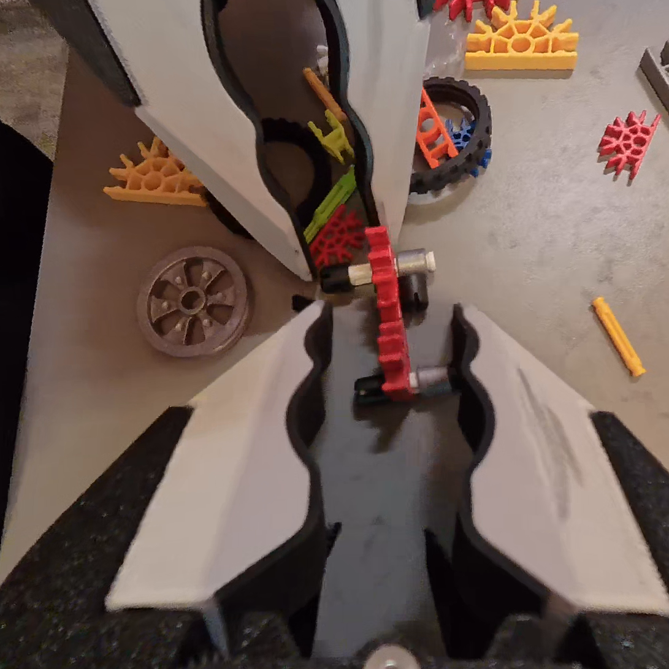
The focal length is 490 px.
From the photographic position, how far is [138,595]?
0.212ft

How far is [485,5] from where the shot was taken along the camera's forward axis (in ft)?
0.588

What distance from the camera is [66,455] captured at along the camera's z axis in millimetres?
174

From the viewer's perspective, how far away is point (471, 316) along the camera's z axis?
0.402 ft

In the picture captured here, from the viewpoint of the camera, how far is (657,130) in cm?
15.3

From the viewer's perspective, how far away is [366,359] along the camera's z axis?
15.7cm

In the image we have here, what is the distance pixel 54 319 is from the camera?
7.52 inches

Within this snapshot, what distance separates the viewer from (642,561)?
61 mm

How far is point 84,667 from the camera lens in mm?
58
